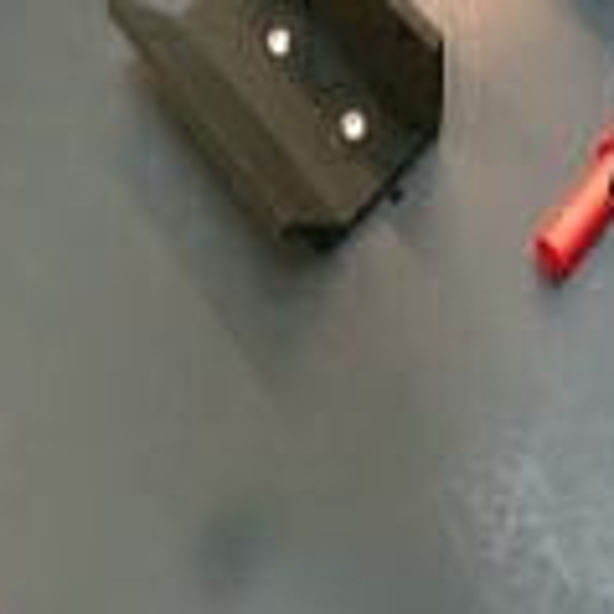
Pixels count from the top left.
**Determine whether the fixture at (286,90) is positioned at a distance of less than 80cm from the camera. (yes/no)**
yes

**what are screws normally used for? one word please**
fastening

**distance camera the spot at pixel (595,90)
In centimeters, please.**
34.4cm

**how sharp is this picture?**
pretty blurry and low-res

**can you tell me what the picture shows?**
a dark angled piece with two shiny round spots sits on a grey surface, with part of a red cylindrical object at the right edge.

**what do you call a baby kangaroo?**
a joey

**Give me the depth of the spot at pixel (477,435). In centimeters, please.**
29.8cm

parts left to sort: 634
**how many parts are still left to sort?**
there are 634 parts left to sort.

